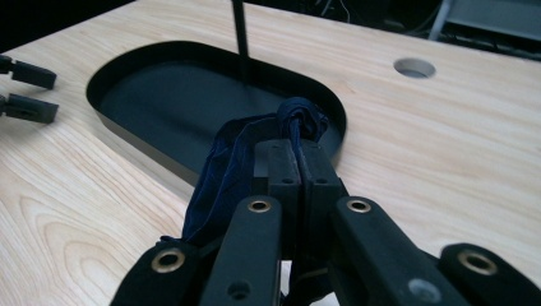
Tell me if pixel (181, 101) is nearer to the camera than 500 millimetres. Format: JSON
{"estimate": true}
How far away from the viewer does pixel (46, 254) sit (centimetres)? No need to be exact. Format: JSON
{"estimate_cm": 20}
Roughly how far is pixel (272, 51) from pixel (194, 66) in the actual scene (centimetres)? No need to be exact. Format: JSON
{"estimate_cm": 11}
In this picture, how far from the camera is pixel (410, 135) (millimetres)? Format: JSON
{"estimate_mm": 265}
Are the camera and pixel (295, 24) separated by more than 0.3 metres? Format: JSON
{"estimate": true}
